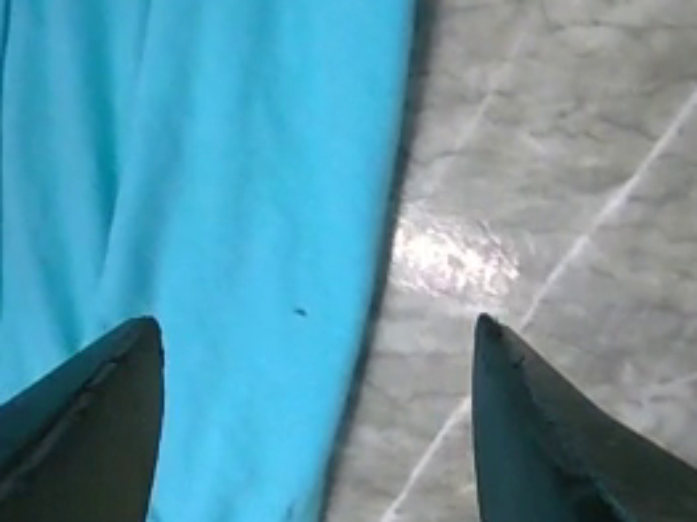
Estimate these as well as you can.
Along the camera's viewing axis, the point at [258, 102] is 11.0 inches out.
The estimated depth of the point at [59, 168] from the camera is 12.2 inches.
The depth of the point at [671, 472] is 3.6 inches.
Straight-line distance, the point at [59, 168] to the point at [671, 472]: 9.9 inches.
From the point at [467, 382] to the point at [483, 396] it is 5.8 inches.
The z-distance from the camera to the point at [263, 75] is 10.9 inches.
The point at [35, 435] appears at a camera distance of 3.9 inches.
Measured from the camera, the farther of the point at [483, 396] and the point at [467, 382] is the point at [467, 382].
